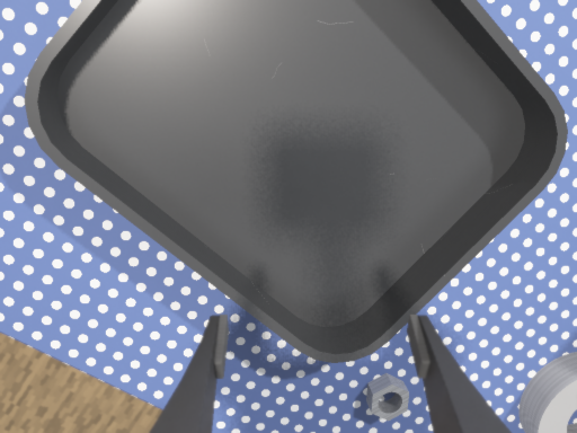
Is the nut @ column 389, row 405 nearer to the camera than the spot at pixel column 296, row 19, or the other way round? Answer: The spot at pixel column 296, row 19 is closest.
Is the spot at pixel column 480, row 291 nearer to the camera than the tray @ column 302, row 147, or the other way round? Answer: The tray @ column 302, row 147 is closest.
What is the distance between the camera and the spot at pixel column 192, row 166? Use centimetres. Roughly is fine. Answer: Depth: 23 centimetres.
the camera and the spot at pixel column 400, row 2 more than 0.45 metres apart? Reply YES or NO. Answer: NO
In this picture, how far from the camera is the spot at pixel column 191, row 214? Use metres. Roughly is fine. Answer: Somewhere near 0.24 metres.
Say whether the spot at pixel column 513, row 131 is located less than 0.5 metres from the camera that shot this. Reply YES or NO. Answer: YES
